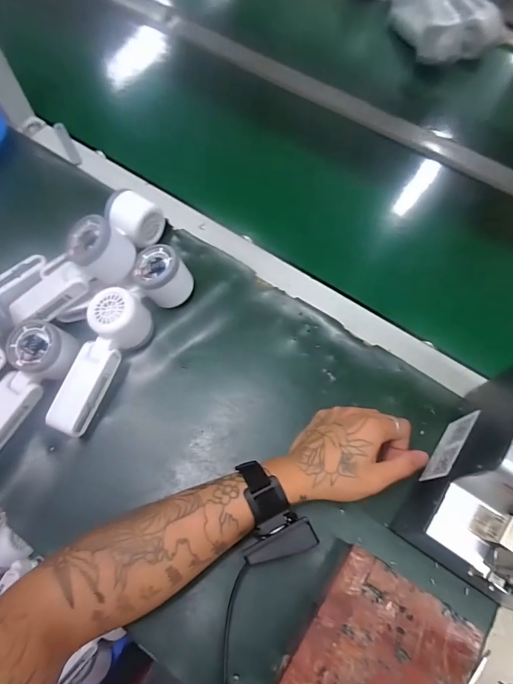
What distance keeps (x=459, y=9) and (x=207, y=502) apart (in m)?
0.850

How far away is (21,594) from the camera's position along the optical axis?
0.266 metres

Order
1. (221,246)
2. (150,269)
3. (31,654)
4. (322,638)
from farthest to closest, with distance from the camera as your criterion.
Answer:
1. (221,246)
2. (150,269)
3. (322,638)
4. (31,654)

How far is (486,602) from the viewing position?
0.337 metres

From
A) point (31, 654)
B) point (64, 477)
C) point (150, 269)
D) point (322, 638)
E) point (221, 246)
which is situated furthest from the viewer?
point (221, 246)

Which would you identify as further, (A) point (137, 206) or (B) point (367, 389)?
(A) point (137, 206)

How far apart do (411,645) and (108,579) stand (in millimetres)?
261

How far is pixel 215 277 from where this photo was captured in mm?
495

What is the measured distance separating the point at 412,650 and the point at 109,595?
0.843 feet

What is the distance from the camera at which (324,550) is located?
35.6 cm

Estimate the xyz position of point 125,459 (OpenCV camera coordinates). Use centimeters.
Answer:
(-14.5, 13.1, 40.1)

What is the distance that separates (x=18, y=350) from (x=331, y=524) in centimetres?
37.4

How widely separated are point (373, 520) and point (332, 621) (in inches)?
4.20

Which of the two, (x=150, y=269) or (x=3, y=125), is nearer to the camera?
(x=150, y=269)

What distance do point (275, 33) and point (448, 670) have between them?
4.019 ft

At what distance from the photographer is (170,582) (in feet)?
0.983

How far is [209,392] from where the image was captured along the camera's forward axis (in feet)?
1.422

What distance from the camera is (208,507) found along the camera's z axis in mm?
323

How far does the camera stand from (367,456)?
1.113ft

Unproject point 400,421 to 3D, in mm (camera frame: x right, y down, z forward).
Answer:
(143, 81, 367)

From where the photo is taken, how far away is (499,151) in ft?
2.415

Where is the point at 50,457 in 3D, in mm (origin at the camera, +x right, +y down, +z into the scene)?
(-225, 127, 396)

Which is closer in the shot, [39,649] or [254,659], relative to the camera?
[39,649]
